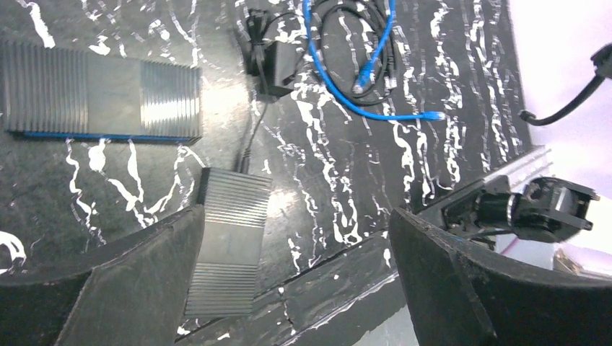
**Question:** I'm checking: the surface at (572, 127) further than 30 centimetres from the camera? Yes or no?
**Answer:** Yes.

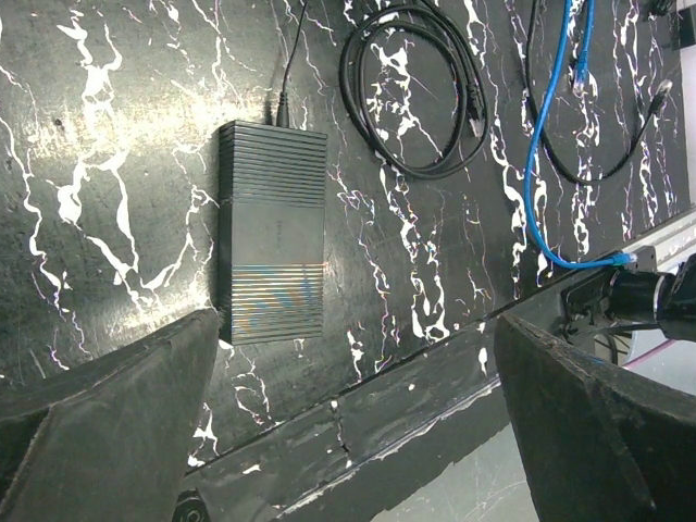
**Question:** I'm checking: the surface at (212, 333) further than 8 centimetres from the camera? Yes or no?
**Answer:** Yes.

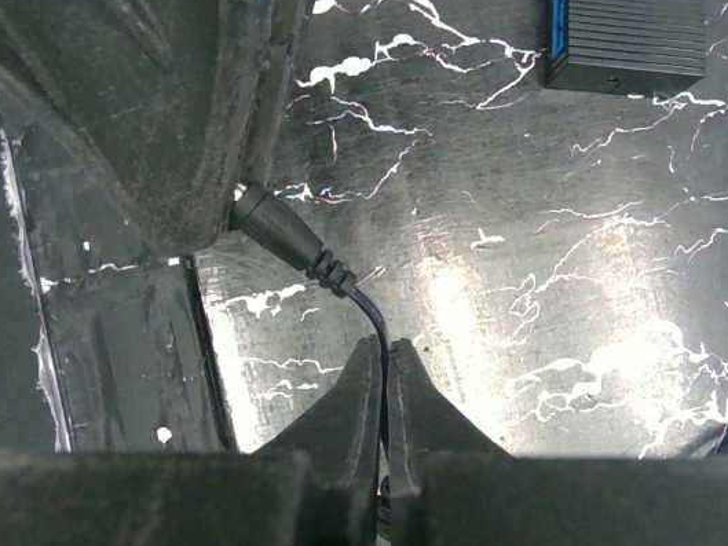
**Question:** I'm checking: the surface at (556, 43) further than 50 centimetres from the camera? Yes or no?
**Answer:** No.

